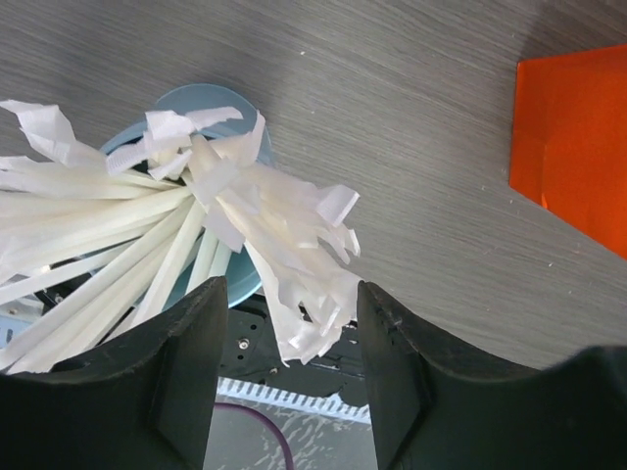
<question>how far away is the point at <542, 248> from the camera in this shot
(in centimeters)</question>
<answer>About 43.8 cm.</answer>
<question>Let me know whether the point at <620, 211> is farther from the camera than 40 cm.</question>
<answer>No.</answer>
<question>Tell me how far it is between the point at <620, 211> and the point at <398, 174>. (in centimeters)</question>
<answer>About 16.5 cm.</answer>
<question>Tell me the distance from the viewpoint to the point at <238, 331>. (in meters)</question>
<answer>About 0.419 m.</answer>
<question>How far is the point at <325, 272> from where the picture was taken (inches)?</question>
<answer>About 6.3 in.</answer>
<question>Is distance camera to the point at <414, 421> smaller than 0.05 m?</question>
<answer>No.</answer>
